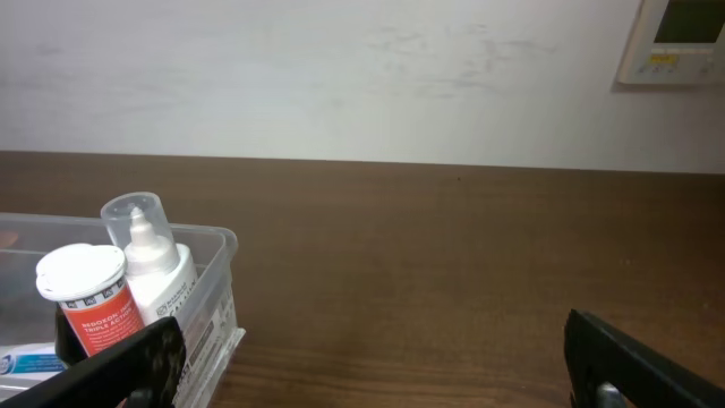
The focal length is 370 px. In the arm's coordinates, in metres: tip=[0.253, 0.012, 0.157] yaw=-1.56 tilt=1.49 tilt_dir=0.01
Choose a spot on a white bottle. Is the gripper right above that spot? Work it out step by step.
White bottle: at (160, 271)
Where the gripper would land: below the image
Gap right in the image: about -0.118 m
Gap up in the image: about 0.102 m
Image right, in the arm's axes = (cos(yaw), sin(yaw)) = (cos(-1.56), sin(-1.56)) = (0.011, -1.000)
Image up, in the arm's axes = (-sin(yaw), cos(yaw)) = (1.000, 0.011)
Move = gap right * image right + gap up * image up = -0.118 * (0.011, -1.000) + 0.102 * (1.000, 0.011) = (0.101, 0.119) m
Target = tip + move = (0.253, 0.012) + (0.101, 0.119) = (0.354, 0.131) m
Distance to move = sqrt(0.101^2 + 0.119^2) = 0.156 m
Lined up (within 0.02 m)? 0.156 >= 0.02, so no
